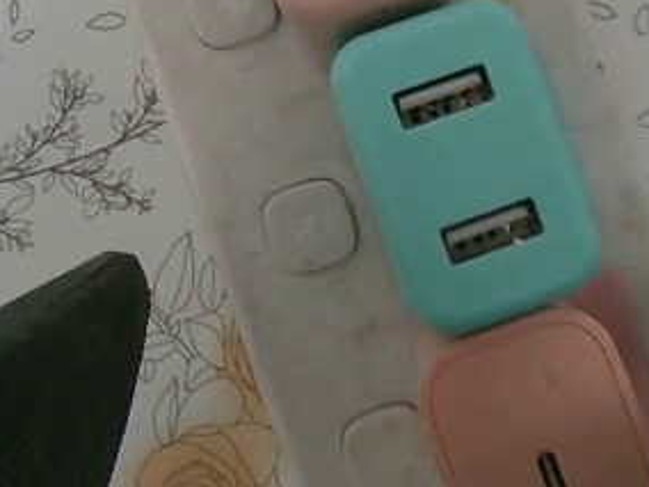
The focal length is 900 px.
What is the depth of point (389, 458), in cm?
15.6
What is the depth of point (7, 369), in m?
0.100
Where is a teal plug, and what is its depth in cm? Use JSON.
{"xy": [460, 147], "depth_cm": 11.2}
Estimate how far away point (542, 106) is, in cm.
11.3
